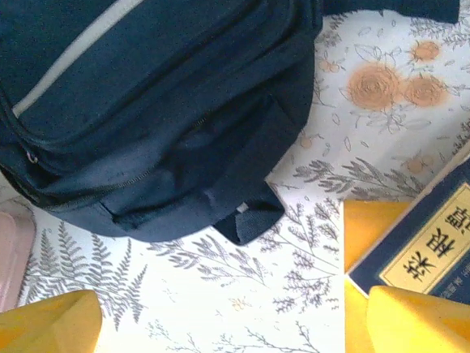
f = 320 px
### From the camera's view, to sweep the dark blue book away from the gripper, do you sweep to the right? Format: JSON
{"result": "yes"}

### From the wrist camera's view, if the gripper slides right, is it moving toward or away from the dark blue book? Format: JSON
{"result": "toward"}

